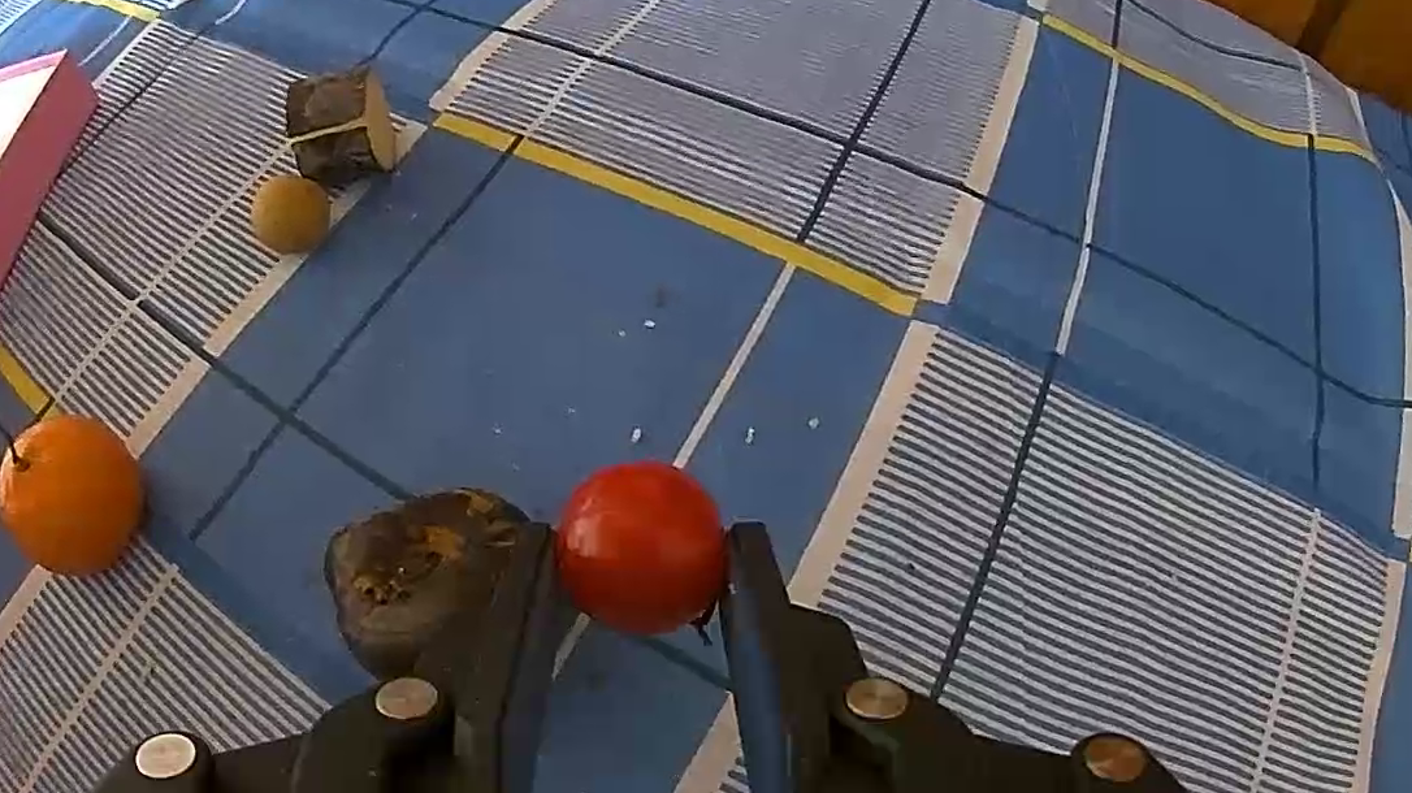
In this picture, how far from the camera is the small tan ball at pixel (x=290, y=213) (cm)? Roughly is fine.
Around 22 cm.
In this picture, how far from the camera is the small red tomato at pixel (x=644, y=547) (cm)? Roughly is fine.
Around 11 cm.
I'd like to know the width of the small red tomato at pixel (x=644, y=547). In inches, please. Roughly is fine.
I'd say 1 in.
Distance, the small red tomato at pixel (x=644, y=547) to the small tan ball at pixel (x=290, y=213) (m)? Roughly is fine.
Looks like 0.16 m.
